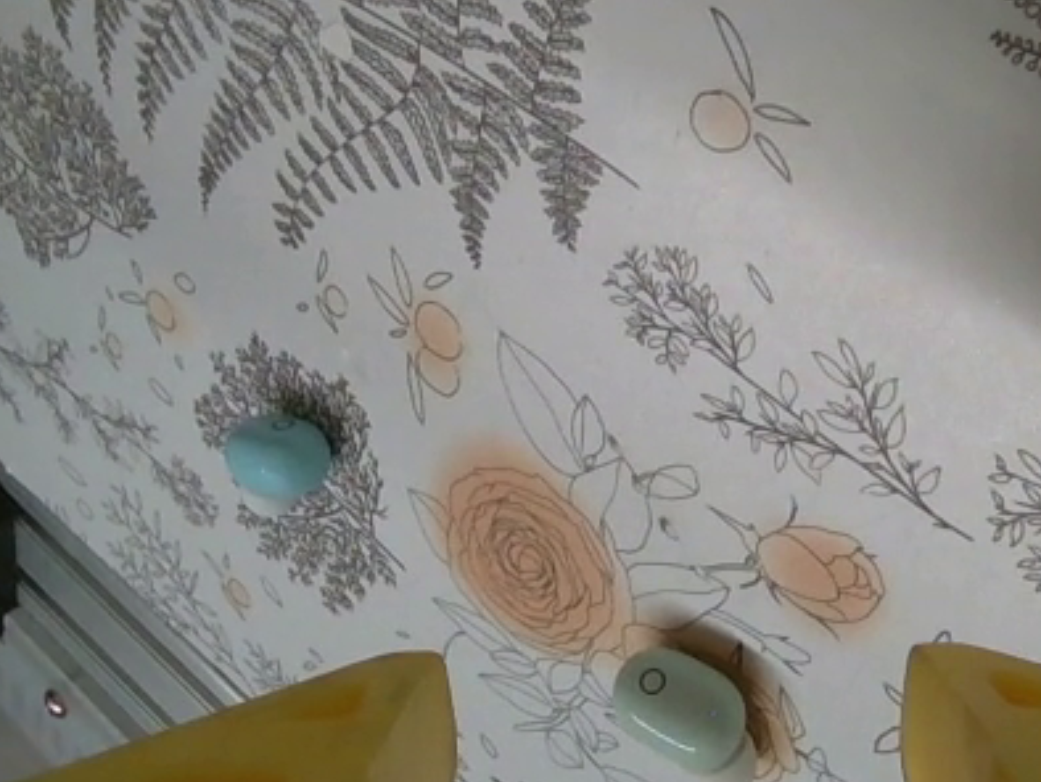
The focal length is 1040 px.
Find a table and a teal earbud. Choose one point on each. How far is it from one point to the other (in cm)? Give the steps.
Table: at (923, 278), depth ≈ 12.3 cm
Teal earbud: at (281, 453), depth ≈ 19.2 cm
Gap in the image plane ≈ 10.7 cm
Depth gap = 19.2 − 12.3 = 6.9 cm
Distance = √(gap in the image plane² + depth gap²) = √(10.7² + 6.9²) = 12.7 cm
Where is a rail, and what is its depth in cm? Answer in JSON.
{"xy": [91, 624], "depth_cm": 30.1}
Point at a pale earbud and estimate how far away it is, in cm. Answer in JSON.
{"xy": [682, 709], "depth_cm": 15.7}
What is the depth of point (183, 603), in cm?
26.1
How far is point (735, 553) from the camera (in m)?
0.15
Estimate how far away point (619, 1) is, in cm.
13.1
